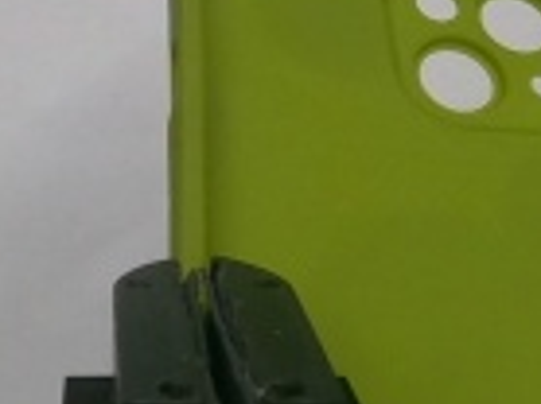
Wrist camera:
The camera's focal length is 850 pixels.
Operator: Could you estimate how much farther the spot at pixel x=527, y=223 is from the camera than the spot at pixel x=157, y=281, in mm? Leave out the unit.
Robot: 24
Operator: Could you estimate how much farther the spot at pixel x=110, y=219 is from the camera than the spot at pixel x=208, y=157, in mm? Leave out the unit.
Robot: 123
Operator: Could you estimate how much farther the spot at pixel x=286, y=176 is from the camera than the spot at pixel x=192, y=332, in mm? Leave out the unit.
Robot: 32
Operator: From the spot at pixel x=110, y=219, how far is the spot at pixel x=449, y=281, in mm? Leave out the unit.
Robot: 144
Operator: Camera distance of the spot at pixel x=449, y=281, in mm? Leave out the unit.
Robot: 110
